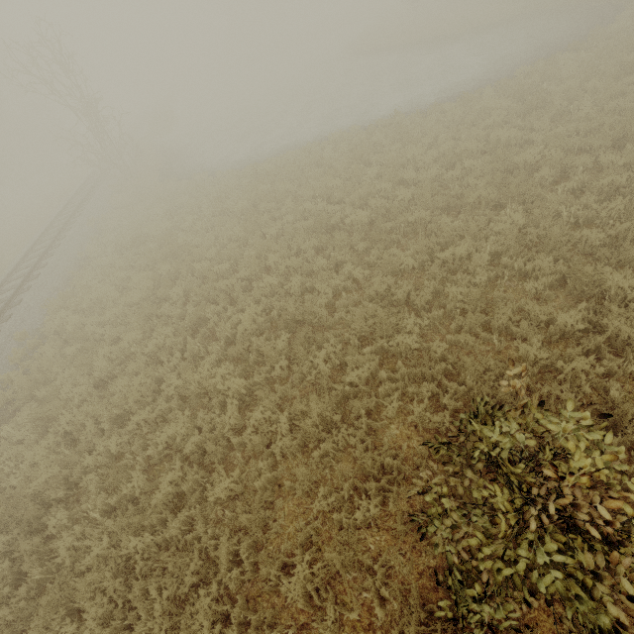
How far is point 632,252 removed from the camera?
5801mm

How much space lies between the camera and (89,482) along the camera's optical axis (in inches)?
247

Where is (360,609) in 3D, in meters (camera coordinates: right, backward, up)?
(0.52, -3.83, -3.54)

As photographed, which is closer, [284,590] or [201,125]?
[284,590]

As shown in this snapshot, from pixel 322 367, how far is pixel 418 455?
219 centimetres

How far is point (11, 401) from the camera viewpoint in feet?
29.2

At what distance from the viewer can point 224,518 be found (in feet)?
16.6

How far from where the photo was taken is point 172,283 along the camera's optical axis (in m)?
10.3

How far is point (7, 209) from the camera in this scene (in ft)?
104

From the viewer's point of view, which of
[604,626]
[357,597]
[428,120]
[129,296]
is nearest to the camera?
[604,626]

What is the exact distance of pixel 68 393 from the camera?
8438 millimetres

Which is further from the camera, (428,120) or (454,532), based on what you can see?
(428,120)

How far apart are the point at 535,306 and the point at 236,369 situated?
6062mm

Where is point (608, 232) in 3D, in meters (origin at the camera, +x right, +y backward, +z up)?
(5.62, -6.11, 1.63)

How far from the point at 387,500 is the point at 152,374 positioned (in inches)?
240

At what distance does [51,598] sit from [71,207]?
78.0 ft

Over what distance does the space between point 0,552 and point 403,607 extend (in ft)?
23.9

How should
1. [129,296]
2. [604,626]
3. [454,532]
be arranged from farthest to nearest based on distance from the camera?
[129,296] > [454,532] > [604,626]

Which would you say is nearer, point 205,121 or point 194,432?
point 194,432

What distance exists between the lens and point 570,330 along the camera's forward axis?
5.31 meters

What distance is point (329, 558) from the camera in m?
4.01
